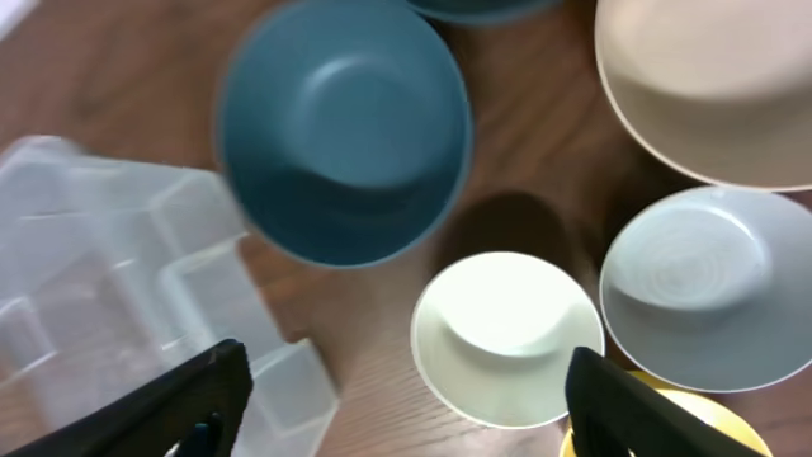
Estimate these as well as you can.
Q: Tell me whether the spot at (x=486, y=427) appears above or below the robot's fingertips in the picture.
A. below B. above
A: A.
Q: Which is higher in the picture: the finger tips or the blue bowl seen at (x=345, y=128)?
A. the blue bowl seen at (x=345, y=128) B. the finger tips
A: A.
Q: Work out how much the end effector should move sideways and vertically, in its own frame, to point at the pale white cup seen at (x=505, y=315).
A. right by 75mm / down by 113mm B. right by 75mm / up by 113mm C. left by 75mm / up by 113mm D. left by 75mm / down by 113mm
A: A.
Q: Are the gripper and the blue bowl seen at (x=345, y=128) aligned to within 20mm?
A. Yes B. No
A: B.
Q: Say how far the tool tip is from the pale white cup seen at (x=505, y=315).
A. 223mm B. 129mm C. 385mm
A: A.
